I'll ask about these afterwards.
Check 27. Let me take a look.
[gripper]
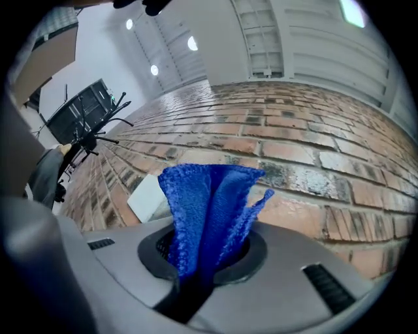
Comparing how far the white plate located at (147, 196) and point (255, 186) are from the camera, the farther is the white plate located at (147, 196).
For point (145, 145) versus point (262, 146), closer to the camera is point (262, 146).
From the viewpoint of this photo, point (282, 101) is 11.6in away.
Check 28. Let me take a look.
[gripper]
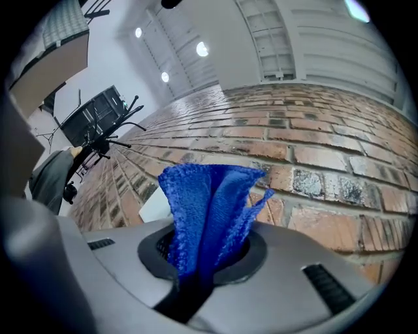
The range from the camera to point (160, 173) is 10.0in.
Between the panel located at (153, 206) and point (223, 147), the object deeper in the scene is point (223, 147).
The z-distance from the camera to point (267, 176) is 5.5in.
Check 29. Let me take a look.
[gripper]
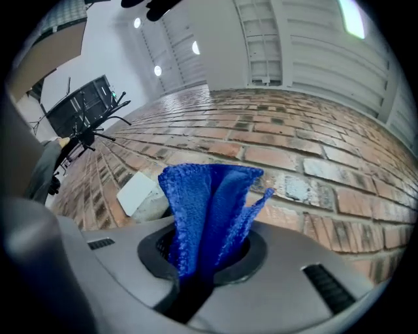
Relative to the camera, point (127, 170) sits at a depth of 10.5in.
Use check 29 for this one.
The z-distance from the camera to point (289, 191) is 4.9in.
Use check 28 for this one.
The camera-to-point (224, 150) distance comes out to 8.7in.
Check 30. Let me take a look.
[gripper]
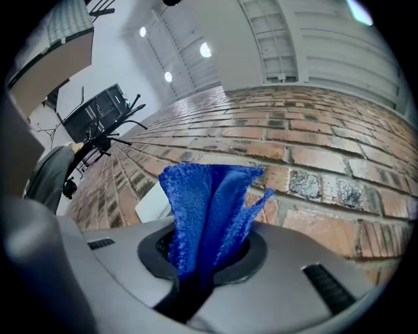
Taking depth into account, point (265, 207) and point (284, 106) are 14.9in apart.
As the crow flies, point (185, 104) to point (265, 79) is 37.4in.
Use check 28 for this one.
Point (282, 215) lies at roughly 3.8in from the camera.
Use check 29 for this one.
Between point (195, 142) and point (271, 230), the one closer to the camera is point (271, 230).
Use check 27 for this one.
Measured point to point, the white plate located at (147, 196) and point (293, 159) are 11.6in apart.
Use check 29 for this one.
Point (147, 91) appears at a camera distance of 141.3in.
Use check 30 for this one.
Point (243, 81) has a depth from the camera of 28.4in.
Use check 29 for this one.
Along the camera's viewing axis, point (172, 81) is 134.9in out.
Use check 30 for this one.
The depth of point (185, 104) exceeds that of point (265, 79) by 16.7in.
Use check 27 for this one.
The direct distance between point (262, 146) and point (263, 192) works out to 4.0in.
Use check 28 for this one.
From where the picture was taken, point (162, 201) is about 6.7in away.
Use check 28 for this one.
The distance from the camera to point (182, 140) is 13.6in.
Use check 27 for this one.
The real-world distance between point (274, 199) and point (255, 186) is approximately 1.3in.
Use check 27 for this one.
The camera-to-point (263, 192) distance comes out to 5.2in.
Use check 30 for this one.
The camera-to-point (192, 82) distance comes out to 135.9in.
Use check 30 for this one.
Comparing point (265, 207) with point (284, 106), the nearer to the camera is point (265, 207).
